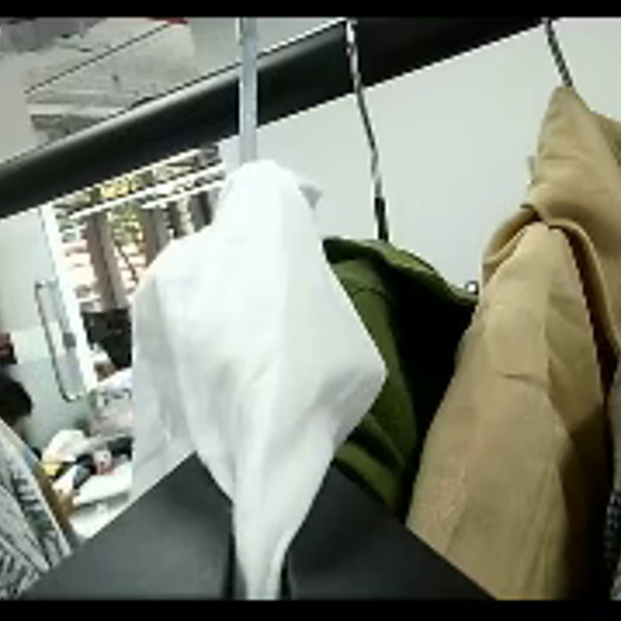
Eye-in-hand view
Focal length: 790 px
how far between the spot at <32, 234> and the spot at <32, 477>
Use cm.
Approximately 482.6 cm
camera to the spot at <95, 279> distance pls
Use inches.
Approximately 216.9 in
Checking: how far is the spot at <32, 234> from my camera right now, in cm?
Approximately 527.7 cm
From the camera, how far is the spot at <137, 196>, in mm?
Approximately 5489 mm
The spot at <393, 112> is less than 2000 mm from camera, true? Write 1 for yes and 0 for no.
0
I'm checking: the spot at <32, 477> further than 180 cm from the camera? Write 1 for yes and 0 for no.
0
